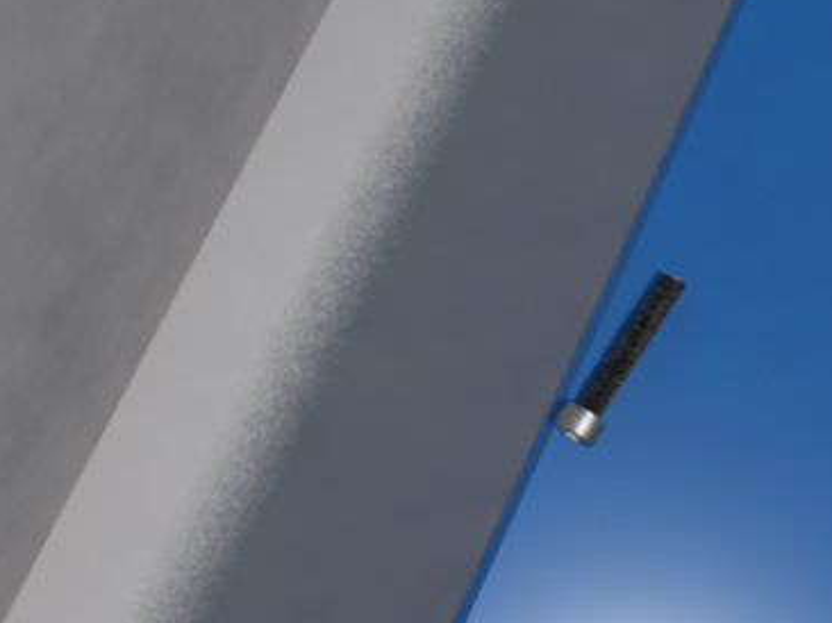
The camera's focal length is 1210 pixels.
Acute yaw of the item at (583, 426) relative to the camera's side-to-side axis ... 56°
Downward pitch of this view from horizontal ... 80°
